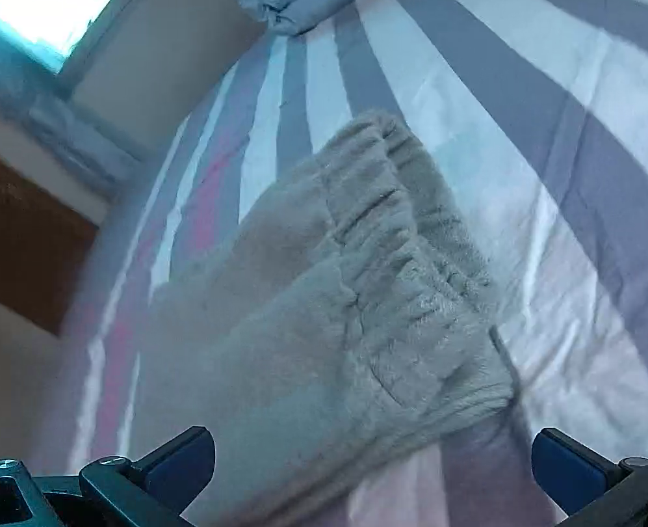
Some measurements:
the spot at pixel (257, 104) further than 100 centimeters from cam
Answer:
Nope
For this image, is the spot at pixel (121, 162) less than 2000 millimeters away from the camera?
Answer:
Yep
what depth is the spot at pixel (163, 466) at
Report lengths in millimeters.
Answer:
102 millimeters
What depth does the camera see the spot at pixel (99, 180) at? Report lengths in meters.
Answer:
1.730 meters
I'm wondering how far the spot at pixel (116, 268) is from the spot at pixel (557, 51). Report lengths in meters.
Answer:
0.830 meters
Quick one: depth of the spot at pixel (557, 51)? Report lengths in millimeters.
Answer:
270 millimeters
